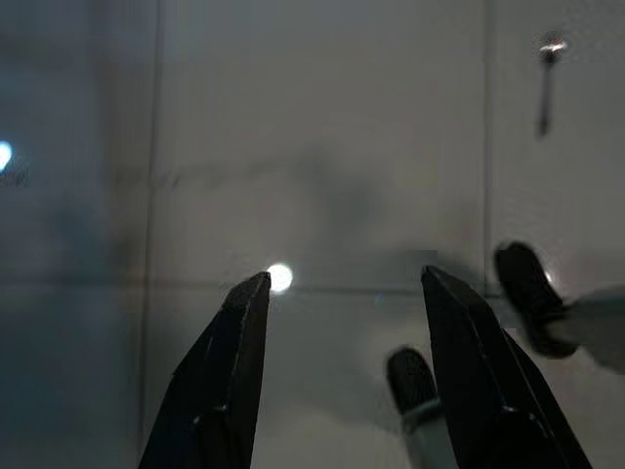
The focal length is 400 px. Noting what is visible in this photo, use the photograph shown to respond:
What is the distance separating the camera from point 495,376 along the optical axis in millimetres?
73

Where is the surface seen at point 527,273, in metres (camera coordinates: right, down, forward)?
(0.291, 0.052, 0.574)

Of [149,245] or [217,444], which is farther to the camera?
[149,245]

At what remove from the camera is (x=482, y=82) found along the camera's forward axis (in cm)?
62.7

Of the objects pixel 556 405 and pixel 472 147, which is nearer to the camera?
pixel 556 405

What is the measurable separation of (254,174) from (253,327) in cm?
60.6

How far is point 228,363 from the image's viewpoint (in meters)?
0.078

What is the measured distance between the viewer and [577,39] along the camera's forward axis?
0.647m

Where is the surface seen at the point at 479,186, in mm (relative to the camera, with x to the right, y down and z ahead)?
(242, -77, 625)

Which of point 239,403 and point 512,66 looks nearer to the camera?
point 239,403

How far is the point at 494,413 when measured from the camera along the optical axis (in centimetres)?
7.1

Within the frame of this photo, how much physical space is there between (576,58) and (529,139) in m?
0.153

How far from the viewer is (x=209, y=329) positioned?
0.284ft

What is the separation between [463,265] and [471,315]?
22.43 inches

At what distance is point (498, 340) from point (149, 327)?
747mm

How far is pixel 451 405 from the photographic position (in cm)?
9.1

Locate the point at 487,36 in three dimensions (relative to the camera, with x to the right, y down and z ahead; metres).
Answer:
(0.257, -0.311, 0.629)

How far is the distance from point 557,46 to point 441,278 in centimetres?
69.7

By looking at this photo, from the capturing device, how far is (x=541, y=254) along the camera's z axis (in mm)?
633

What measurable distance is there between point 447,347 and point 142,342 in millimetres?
753

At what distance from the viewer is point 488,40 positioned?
629 millimetres
